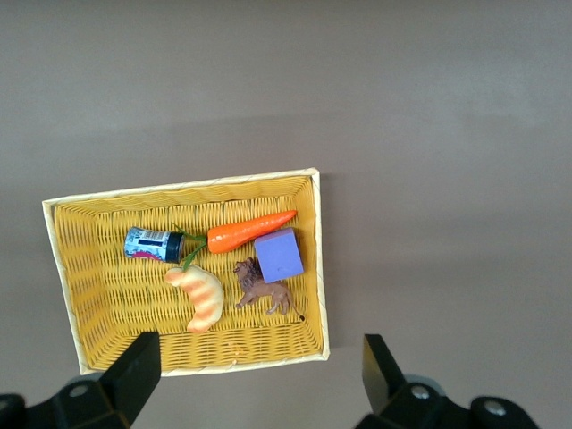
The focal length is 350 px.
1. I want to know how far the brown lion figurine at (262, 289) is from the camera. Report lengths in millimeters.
531mm
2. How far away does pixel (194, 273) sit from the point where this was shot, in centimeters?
53.3cm
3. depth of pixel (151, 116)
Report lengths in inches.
20.5in
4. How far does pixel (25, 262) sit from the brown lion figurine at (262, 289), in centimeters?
39.1cm
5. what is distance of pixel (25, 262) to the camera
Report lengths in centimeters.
55.9cm
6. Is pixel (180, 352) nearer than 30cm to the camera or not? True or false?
false
